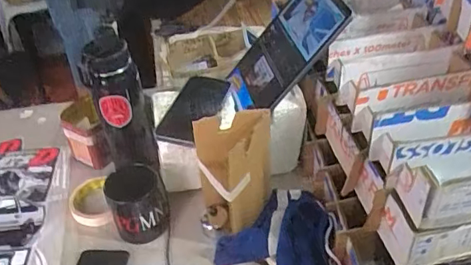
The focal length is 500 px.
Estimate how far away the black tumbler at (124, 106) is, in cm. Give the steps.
Endpoints: (100, 25), (156, 169)
Actual span ≈ 25.6 cm
Apparent span = √((156 - 100)² + (169 - 25)²) = 155 px
Distance from the camera = focal length × actual span / apparent span = 500 × 25.6 / 155 = 82.6 cm
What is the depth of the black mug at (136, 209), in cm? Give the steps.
Endpoints: (136, 163), (136, 244)
Actual span ≈ 12.8 cm
Apparent span = 244 - 163 = 81 px
Distance from the camera = focal length × actual span / apparent span = 500 × 12.8 / 81 = 79.0 cm
